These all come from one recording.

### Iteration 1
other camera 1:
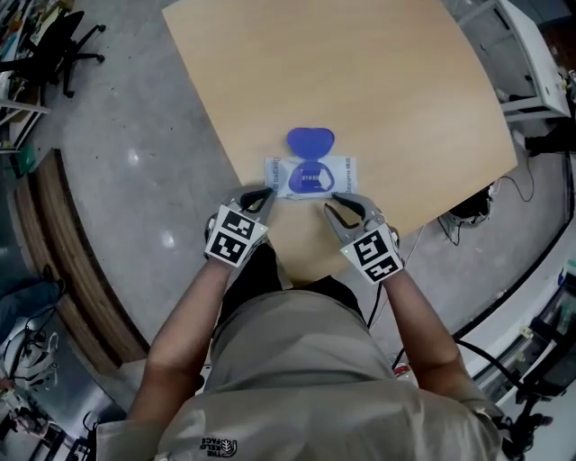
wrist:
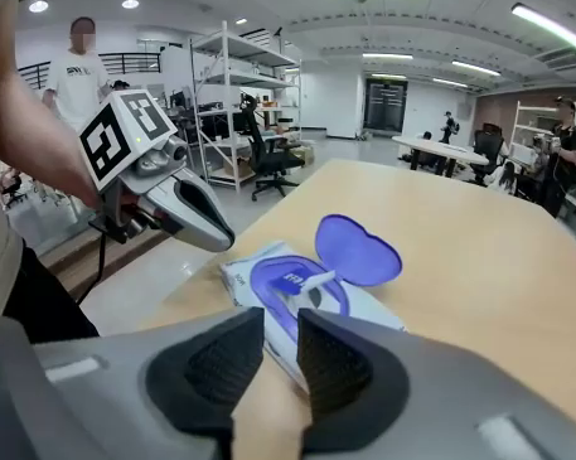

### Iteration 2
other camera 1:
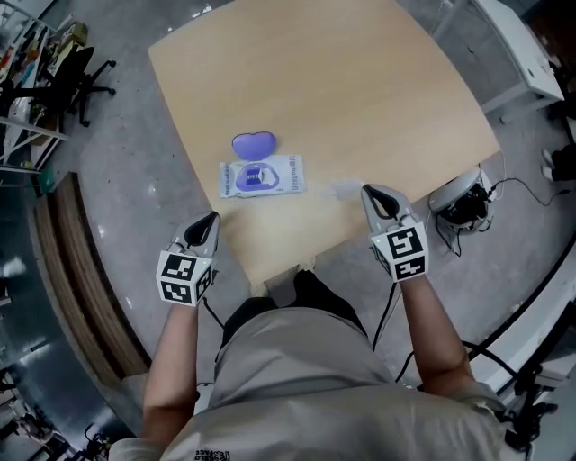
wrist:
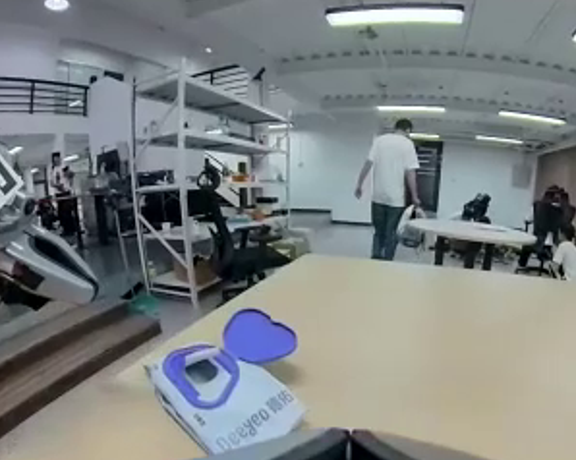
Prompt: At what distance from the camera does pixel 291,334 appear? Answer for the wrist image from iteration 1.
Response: about 146 mm

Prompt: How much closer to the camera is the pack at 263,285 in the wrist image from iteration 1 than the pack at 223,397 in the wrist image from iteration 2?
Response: 96 mm

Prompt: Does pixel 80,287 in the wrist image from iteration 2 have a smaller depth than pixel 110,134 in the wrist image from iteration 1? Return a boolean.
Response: false

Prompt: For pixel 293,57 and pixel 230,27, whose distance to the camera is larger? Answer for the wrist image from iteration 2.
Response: pixel 293,57

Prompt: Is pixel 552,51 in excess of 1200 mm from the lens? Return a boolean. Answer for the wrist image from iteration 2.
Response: true

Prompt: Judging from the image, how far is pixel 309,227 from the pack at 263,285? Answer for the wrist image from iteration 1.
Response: about 192 mm

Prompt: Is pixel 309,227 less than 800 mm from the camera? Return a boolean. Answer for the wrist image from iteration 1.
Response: true

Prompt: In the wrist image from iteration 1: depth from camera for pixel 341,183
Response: about 541 mm

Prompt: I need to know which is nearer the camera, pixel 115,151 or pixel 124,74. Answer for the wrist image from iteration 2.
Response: pixel 115,151

